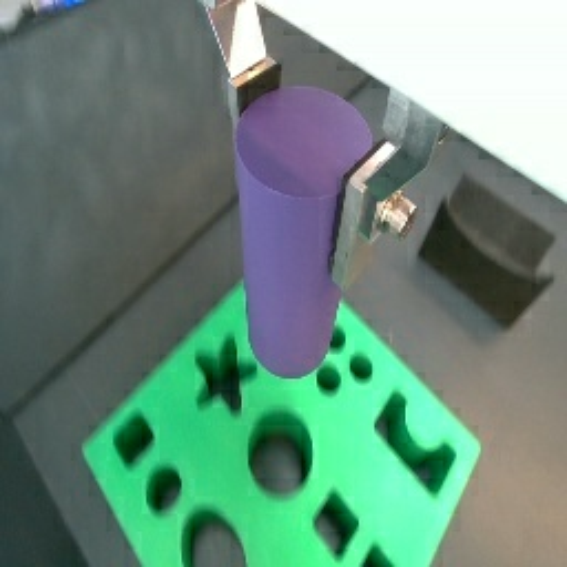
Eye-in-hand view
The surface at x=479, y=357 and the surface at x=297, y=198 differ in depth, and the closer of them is the surface at x=297, y=198.
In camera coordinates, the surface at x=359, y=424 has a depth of 11.4 inches.
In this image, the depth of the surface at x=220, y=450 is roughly 10.8 inches.
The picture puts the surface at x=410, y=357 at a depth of 14.7 inches.
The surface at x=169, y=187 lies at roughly 15.8 inches from the camera.
